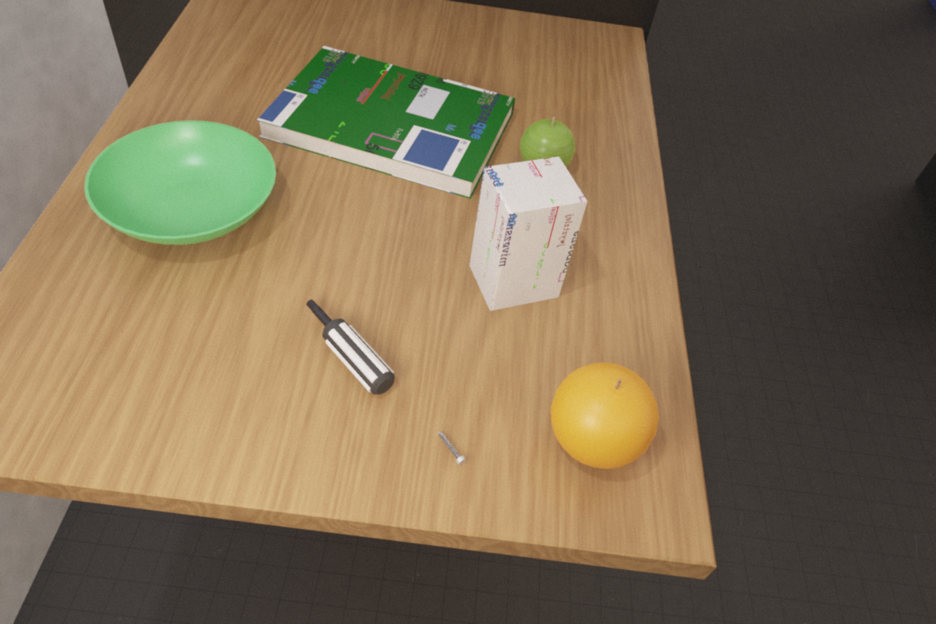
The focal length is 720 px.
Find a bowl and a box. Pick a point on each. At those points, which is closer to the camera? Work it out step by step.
Bowl: at (180, 182), depth ≈ 73.9 cm
Box: at (525, 231), depth ≈ 60.4 cm
Depths: 60.4 < 73.9
Answer: box
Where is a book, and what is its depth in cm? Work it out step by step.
Position in the image: (390, 120)
Edges: (286, 88), (494, 149)
Apparent size = sqrt((494 - 286)^2 + (149 - 88)^2) = 217 px
True size ≈ 25.2 cm
Distance = focal length * true size / apparent size = 720 * 25.2 / 217 = 83.6 cm
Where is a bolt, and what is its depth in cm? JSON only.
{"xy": [453, 450], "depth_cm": 57.2}
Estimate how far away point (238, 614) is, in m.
1.134
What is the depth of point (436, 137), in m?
0.798
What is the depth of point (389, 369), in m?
0.599
